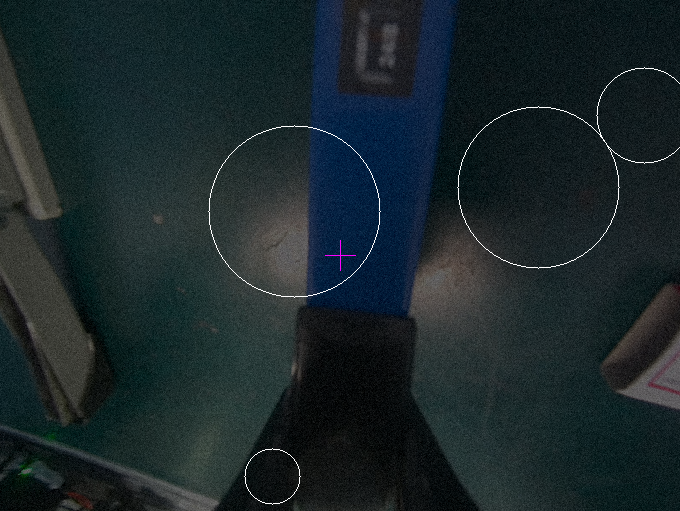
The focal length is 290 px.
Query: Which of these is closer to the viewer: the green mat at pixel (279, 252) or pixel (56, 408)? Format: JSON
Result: {"value": "green mat at pixel (279, 252)"}
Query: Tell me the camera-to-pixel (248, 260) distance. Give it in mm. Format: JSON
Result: {"value_mm": 132}
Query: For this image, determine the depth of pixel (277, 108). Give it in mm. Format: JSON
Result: {"value_mm": 97}
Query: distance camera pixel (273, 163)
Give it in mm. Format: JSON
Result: {"value_mm": 107}
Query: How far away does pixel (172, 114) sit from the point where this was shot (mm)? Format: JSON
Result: {"value_mm": 106}
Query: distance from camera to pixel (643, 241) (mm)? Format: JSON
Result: {"value_mm": 93}
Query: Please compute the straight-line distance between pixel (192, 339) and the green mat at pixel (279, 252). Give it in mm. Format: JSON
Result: {"value_mm": 89}
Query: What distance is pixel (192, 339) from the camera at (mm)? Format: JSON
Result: {"value_mm": 171}
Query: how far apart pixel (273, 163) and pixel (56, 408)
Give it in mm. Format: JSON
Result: {"value_mm": 207}
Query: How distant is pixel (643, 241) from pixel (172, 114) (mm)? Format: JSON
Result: {"value_mm": 169}
